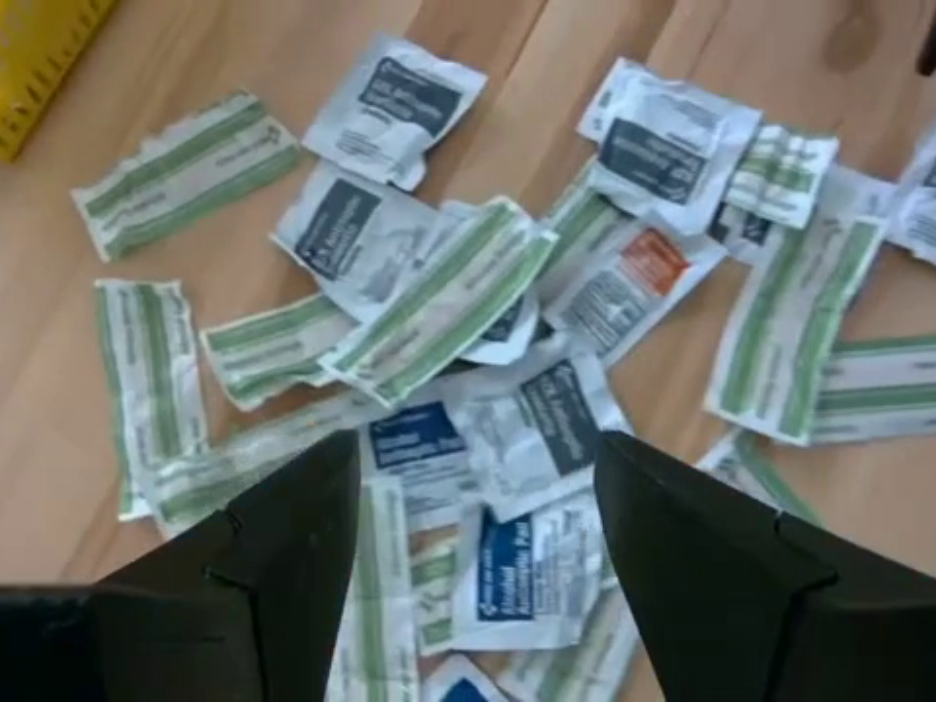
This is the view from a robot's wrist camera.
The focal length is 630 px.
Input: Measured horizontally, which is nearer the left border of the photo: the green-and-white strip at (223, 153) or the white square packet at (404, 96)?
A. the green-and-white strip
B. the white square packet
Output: A
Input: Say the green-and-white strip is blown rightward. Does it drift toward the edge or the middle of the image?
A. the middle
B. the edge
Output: A
